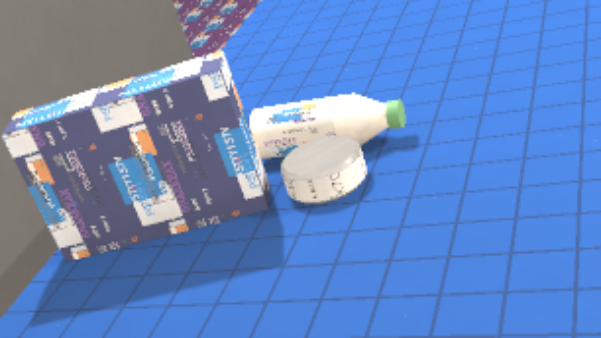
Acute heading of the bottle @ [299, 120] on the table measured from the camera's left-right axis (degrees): 16
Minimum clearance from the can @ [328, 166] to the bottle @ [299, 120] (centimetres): 0.8
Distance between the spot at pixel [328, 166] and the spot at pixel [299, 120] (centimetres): 10.0
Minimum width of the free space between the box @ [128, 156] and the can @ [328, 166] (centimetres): 2.1
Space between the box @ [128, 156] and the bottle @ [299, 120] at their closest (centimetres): 4.0
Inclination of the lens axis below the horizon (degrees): 27
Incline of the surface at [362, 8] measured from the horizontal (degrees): 0
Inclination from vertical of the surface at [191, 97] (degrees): 0
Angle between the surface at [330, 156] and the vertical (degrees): 89
